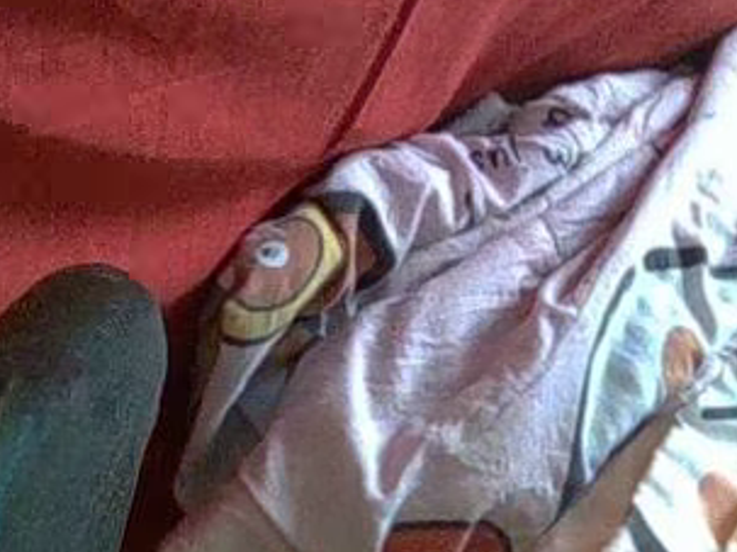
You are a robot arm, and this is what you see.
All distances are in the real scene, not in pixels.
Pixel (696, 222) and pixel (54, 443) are 0.436 m apart.
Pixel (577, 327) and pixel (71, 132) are 0.252 m apart.
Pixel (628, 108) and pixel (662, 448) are 0.209 m apart.
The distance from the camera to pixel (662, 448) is 0.395 m.
